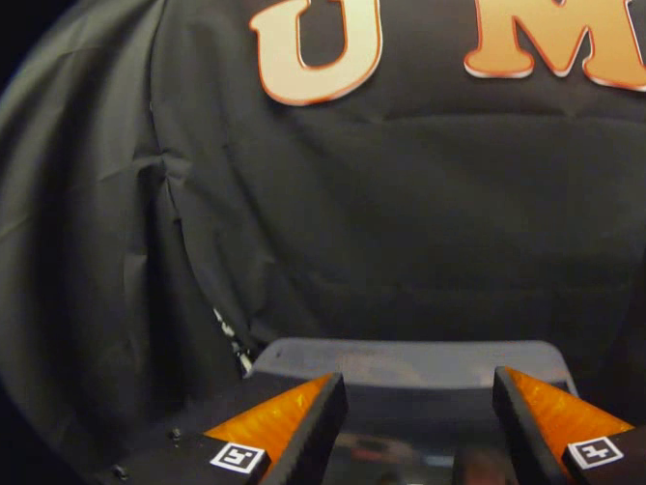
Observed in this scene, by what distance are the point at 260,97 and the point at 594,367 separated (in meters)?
1.110

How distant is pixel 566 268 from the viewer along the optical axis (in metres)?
0.465

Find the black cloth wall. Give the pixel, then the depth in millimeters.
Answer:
(412, 212), 572 millimeters

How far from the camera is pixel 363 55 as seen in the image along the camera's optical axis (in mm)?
488

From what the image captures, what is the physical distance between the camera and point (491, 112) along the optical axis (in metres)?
0.434

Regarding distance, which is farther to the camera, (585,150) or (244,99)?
(244,99)

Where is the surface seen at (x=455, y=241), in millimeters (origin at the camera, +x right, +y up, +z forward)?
(250, 3, 556)

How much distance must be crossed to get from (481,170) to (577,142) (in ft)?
0.640

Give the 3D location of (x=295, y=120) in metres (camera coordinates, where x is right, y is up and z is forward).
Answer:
(-0.073, 0.288, 0.608)

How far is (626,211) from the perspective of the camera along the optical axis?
36.7cm

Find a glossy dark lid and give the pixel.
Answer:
(412, 481)

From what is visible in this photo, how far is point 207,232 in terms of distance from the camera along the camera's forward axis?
74.0 centimetres

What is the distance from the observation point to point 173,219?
68.3 cm

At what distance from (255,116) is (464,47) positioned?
464 millimetres

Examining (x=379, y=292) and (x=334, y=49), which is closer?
(x=334, y=49)

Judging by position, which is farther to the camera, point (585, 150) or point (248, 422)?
point (585, 150)

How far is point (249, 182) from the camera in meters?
0.724

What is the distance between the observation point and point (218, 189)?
730 millimetres

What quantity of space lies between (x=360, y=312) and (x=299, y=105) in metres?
0.550
